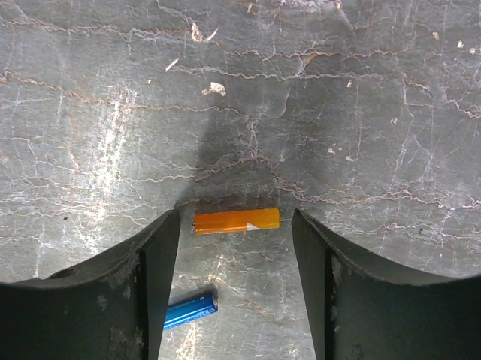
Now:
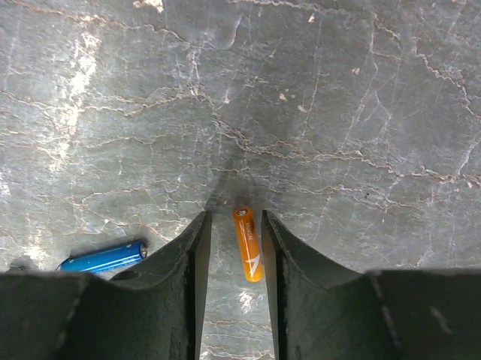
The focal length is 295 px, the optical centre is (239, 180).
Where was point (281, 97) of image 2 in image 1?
[329, 151]
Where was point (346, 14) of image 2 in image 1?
[379, 76]
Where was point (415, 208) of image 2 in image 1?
[472, 239]
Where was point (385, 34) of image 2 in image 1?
[416, 87]
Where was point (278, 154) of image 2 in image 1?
[332, 201]
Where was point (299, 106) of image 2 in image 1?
[346, 157]
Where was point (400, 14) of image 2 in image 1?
[427, 70]
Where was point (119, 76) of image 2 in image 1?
[191, 149]
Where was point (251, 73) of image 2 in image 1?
[302, 134]
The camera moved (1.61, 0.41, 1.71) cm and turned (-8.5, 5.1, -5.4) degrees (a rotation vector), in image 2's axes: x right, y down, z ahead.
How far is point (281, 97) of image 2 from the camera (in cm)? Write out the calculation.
Same point in image 1: (329, 151)
Lens distortion: small
Without the rotation = (329, 151) rotated by (8.5, -5.1, 5.4) degrees = (307, 115)
Disparity in x = 307 - 281 = 26 px
Pixels from centre = 307 - 239 = 68 px
Depth = (focal length × move right - pixels from centre × move ahead) / disparity = (295 × 1.61 - 68 × 1.71) / 26 = (474.95 - 116.28) / 26 = 358.67 / 26 = 13.8 cm
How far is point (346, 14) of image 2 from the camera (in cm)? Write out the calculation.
Same point in image 1: (379, 76)
Lens distortion: small
Without the rotation = (379, 76) rotated by (8.5, -5.1, 5.4) degrees = (367, 42)
Disparity in y = 42 - 14 = 28 px
Pixels from centre = 42 - 180 = -138 px
Depth = (focal length × move down - pixels from centre × move ahead) / disparity = (295 × 0.41 - (-138) × 1.71) / 28 = (120.95 - (-235.98)) / 28 = 356.93 / 28 = 12.7 cm
